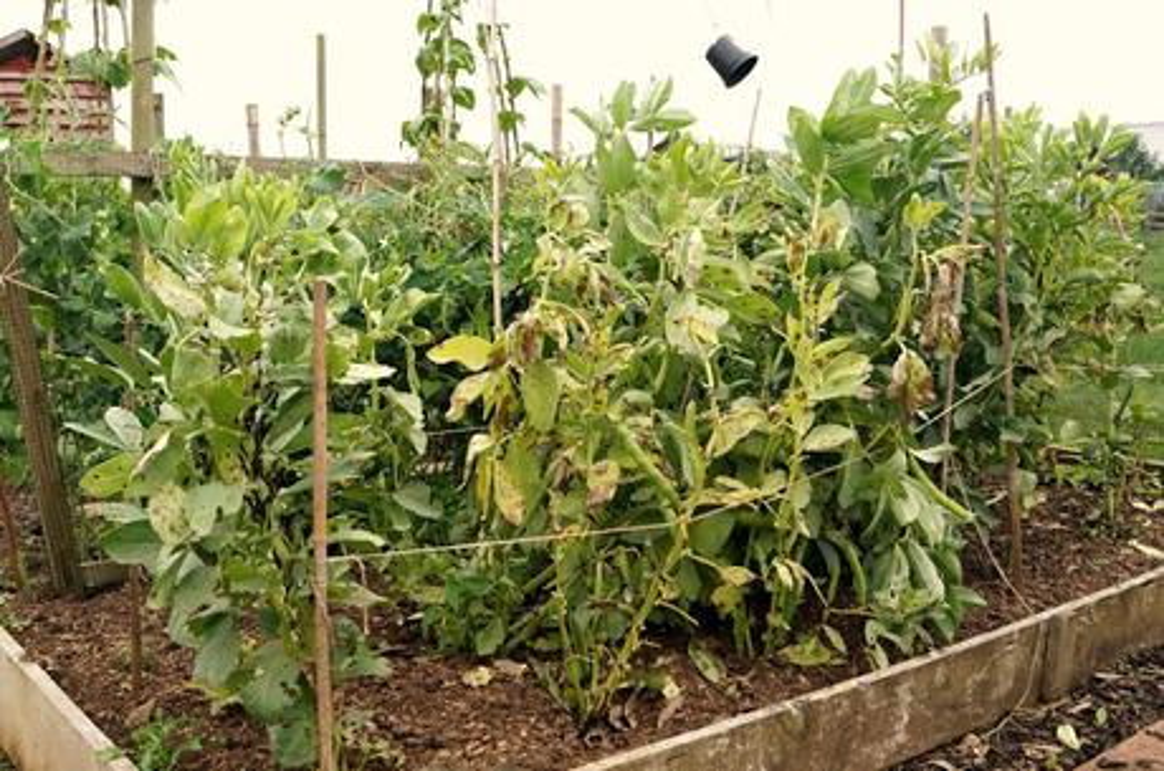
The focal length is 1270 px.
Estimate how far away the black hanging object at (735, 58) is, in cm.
330.1
